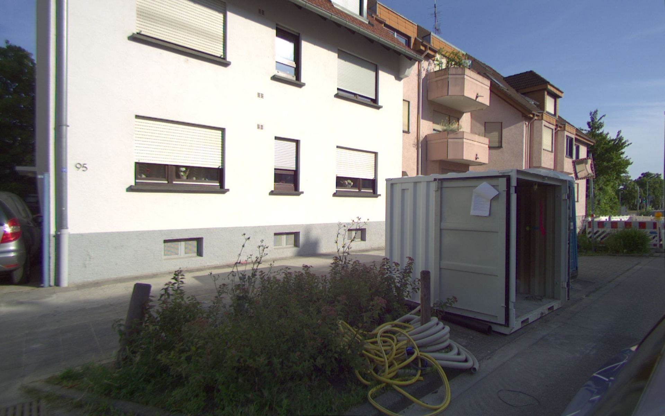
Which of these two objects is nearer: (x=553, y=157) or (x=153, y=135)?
(x=153, y=135)

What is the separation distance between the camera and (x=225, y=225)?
7700 mm

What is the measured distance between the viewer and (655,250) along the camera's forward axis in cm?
1155

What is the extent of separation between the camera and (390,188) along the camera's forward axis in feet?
18.0

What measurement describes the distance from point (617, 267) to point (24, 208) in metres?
13.4

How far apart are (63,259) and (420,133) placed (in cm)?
1368

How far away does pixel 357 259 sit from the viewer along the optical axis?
8538 mm

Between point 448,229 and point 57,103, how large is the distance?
6515 mm

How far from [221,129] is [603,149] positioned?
34.0 m

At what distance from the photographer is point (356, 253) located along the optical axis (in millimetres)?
9443

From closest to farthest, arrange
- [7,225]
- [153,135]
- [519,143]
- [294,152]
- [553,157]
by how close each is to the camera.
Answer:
[7,225] < [153,135] < [294,152] < [519,143] < [553,157]

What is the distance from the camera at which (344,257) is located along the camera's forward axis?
8.84 m

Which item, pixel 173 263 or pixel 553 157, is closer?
pixel 173 263

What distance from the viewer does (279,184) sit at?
8.76m

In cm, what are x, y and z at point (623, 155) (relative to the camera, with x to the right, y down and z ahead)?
(2601, -409, 3024)

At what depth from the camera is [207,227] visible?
7440mm

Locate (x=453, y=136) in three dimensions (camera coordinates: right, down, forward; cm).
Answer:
(558, -290, 1530)

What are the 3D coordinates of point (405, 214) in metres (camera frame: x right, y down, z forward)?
(1.20, 0.15, 5.28)

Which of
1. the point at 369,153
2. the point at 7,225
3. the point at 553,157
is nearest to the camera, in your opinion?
the point at 7,225

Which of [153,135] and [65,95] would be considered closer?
[65,95]

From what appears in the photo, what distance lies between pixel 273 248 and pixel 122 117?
4.16 m

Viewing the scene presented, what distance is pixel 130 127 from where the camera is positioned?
6.46 metres

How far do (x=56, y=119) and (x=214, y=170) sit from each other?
3.00 metres
